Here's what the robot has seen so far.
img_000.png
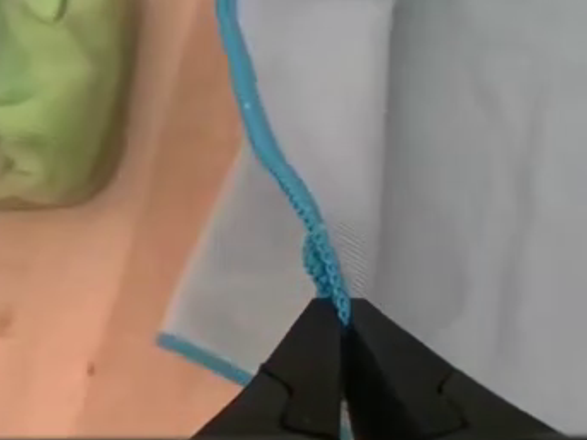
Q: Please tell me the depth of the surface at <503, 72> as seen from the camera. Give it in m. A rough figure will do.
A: 0.25
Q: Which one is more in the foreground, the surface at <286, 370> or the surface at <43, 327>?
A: surface at <286, 370>
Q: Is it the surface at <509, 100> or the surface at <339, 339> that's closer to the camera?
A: surface at <339, 339>
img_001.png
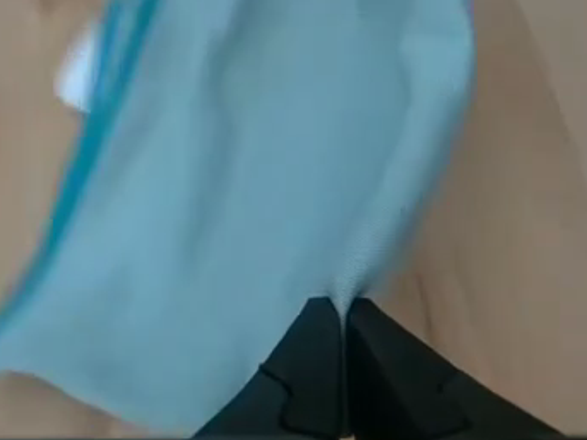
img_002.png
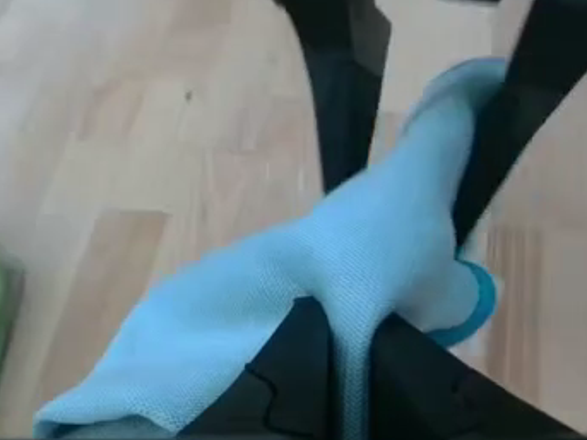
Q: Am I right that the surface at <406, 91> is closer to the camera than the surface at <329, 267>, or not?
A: Nope.
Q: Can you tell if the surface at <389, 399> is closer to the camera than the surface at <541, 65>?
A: Yep.
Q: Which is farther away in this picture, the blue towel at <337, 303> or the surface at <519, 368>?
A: surface at <519, 368>
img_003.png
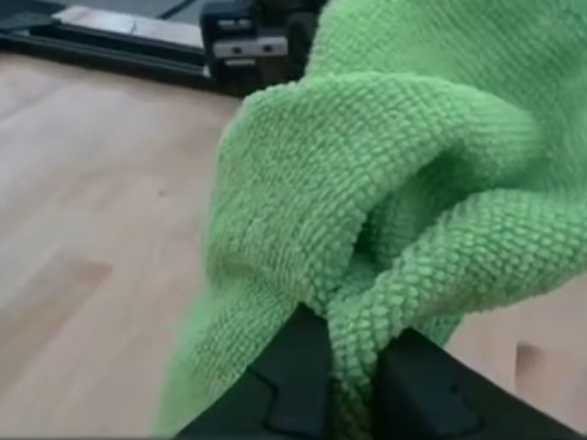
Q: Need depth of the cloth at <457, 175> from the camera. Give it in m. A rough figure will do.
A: 0.10
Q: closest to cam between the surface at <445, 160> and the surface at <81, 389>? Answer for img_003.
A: surface at <445, 160>
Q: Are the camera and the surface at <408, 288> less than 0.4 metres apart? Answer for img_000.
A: Yep.
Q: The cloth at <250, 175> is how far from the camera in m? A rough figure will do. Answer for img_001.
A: 0.21
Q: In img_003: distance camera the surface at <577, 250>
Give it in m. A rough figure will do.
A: 0.09
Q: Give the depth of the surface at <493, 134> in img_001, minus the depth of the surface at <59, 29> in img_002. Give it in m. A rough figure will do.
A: -0.24
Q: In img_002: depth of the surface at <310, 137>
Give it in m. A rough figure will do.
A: 0.35
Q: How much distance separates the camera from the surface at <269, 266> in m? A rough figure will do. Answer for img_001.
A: 0.20
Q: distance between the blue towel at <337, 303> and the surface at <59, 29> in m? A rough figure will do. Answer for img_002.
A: 0.45
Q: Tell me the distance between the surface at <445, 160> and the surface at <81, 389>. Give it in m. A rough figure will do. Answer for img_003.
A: 0.29
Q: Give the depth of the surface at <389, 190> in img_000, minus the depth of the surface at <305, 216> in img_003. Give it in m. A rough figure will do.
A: 0.15
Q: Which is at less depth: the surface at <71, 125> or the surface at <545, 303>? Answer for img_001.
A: surface at <545, 303>
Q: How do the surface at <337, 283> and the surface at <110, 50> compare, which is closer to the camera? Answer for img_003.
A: surface at <337, 283>
